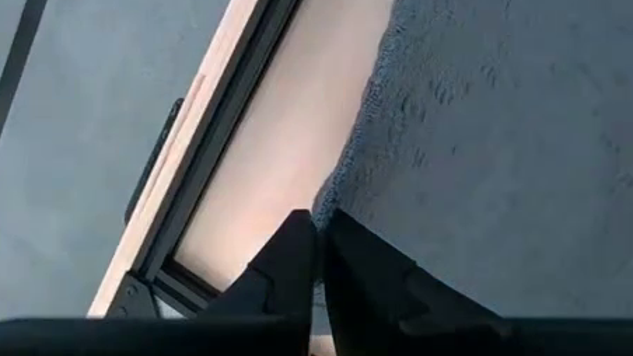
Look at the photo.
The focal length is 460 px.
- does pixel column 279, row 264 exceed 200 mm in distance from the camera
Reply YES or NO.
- NO.
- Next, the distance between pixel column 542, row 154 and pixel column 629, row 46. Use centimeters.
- ~6.9 cm.
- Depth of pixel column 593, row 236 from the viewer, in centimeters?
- ~25.7 cm.
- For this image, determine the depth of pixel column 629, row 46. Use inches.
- ~9.5 in.
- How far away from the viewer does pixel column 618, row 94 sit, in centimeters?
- ~24.5 cm.
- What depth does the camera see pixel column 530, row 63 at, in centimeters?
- ~23.7 cm.
